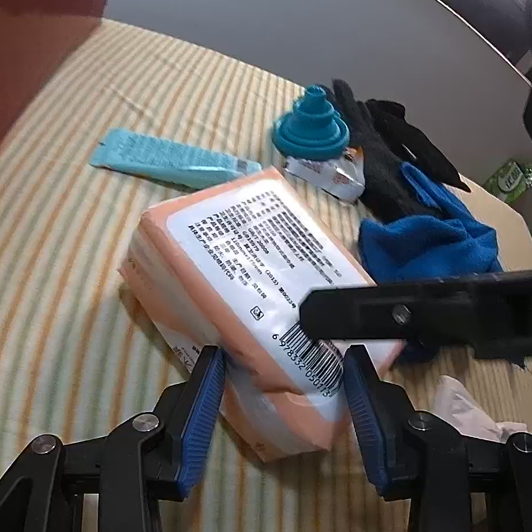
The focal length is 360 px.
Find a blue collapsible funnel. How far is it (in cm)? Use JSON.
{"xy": [314, 133], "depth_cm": 25.7}
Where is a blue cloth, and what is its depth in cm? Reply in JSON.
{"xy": [413, 247], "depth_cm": 23.6}
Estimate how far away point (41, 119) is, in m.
0.175
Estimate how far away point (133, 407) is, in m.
0.125
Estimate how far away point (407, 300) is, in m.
0.098
